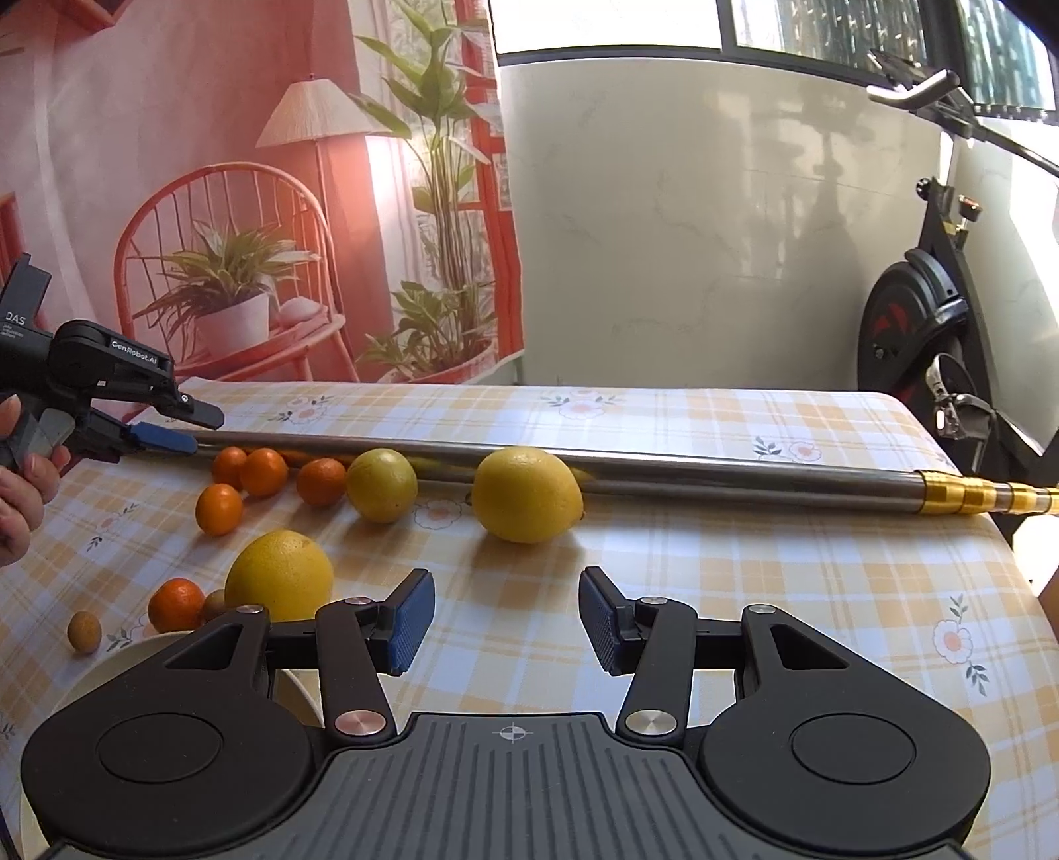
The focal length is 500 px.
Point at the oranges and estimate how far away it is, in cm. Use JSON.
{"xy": [262, 472], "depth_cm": 33.8}
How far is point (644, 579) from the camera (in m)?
0.251
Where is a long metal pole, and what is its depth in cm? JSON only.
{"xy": [662, 470], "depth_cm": 29.2}
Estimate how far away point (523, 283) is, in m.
1.301
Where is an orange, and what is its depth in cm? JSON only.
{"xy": [176, 604], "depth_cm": 22.5}
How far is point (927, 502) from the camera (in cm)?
24.0
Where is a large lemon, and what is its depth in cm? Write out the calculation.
Pixel: (528, 495)
Edge pixels: (470, 494), (583, 498)
Span in pixels = sqrt((583 - 470)^2 + (498 - 494)^2) = 113 px
Physical span: about 6.3 cm
Depth = focal length * physical span / span in pixels = 500 * 6.3 / 113 = 27.9 cm
